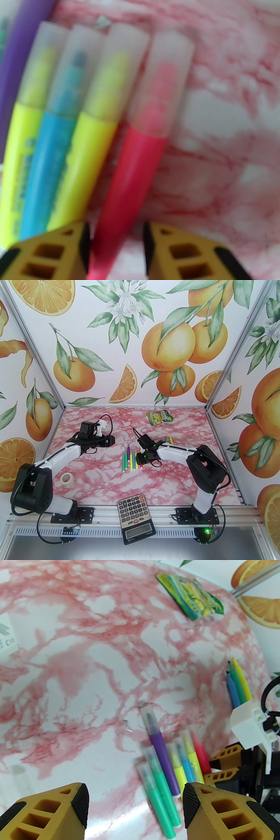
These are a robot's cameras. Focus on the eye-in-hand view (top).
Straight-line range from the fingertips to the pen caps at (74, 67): 0.074 m.
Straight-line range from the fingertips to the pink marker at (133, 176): 0.033 m.
